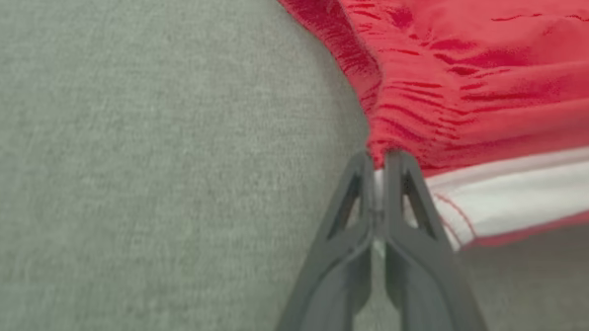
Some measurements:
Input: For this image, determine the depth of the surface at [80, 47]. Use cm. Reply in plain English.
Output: From where the picture was taken, the surface at [80, 47] is about 19.6cm away.
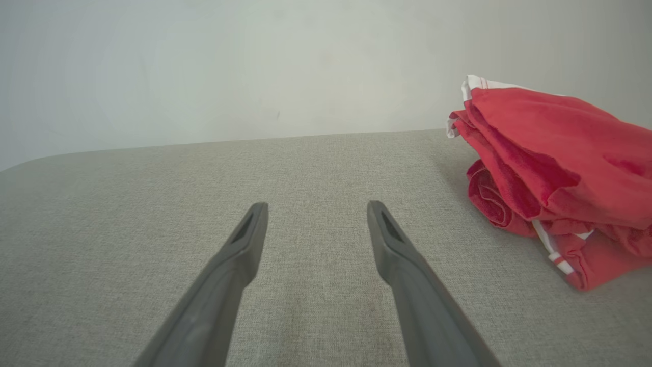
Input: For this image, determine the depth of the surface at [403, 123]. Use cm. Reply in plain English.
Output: From where the picture was taken, the surface at [403, 123] is about 56.8cm away.
